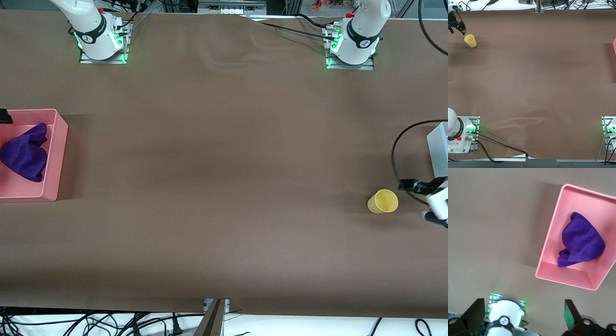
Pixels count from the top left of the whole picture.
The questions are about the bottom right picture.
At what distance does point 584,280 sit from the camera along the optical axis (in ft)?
1.751

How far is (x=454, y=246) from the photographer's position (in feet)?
1.913

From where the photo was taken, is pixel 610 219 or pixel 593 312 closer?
pixel 610 219

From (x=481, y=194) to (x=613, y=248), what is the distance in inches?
18.95

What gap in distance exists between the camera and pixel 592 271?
0.552 m

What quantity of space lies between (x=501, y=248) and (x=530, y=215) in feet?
0.619

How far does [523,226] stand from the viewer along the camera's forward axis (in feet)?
1.665

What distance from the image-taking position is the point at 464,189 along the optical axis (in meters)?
0.459

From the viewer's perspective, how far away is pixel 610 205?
43.8 centimetres

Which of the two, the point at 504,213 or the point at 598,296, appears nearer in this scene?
the point at 504,213

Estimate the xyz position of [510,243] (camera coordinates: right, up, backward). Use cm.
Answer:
(-8.5, 3.4, -54.8)

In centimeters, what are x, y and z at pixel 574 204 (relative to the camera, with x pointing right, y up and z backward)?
(14.3, 15.8, -44.8)

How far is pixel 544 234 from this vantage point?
514mm

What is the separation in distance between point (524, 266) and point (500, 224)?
205 millimetres

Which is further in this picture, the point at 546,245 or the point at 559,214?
the point at 546,245

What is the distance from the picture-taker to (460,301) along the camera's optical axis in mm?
775

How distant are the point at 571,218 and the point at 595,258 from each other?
0.601 feet

